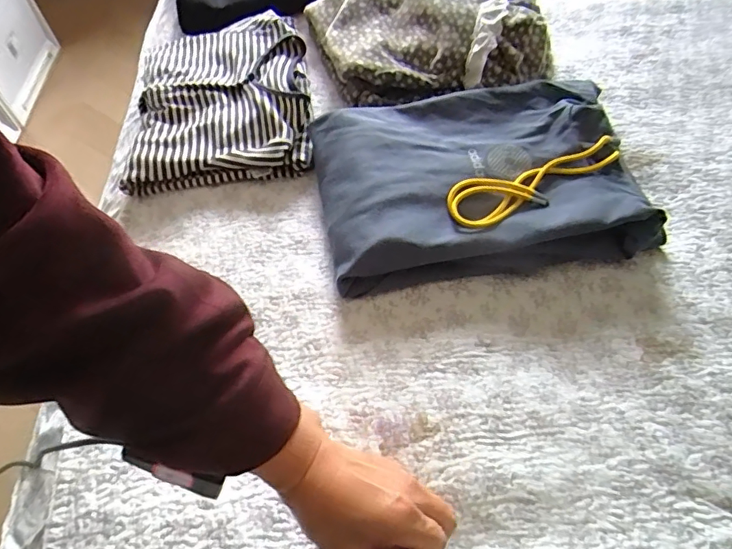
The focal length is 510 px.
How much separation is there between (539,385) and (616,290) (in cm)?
12.9

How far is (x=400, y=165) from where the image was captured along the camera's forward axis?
0.526 m

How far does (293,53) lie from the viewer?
681 mm

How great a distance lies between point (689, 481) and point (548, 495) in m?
0.110

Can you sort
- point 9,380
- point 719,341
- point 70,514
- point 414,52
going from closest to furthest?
1. point 9,380
2. point 70,514
3. point 719,341
4. point 414,52

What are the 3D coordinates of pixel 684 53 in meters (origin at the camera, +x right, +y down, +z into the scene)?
(0.441, -0.306, 0.709)

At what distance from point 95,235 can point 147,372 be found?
0.074 m

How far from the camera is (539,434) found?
0.416 meters

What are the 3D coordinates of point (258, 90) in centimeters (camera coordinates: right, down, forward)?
(-12.9, -22.1, 61.4)

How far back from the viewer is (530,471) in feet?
1.309

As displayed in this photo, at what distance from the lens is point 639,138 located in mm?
610

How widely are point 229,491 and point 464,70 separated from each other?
52.3 cm

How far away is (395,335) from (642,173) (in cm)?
35.2

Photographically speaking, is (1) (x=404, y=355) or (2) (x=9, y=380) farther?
(1) (x=404, y=355)

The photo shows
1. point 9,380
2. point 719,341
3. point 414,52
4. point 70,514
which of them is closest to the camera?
point 9,380

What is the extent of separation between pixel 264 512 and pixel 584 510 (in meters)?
0.241

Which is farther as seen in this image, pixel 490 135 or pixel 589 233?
pixel 490 135

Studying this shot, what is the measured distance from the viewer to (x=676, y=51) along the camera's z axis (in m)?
0.711

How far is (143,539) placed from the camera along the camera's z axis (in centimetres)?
38.7

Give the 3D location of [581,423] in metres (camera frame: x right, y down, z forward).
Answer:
(0.177, 0.123, 0.421)

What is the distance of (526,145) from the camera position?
0.547 meters

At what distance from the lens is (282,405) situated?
1.060ft

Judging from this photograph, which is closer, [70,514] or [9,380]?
[9,380]
